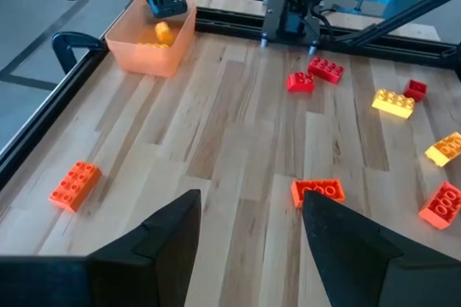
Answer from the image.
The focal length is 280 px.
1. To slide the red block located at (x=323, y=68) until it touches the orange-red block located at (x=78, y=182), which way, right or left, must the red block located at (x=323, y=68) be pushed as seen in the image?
left
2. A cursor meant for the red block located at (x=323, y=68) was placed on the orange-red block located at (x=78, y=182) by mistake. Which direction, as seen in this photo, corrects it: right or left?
right
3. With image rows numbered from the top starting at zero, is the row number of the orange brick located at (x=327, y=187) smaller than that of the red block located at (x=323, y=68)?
no
